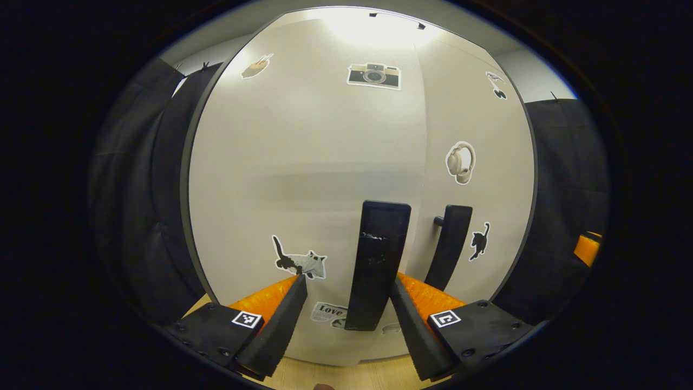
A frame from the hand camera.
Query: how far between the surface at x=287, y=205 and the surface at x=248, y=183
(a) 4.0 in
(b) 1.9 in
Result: b
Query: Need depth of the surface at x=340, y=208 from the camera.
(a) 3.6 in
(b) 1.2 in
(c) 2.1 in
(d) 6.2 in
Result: d
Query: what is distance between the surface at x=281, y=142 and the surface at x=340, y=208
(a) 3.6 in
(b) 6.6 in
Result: a
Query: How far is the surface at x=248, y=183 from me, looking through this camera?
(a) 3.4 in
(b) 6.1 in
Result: b
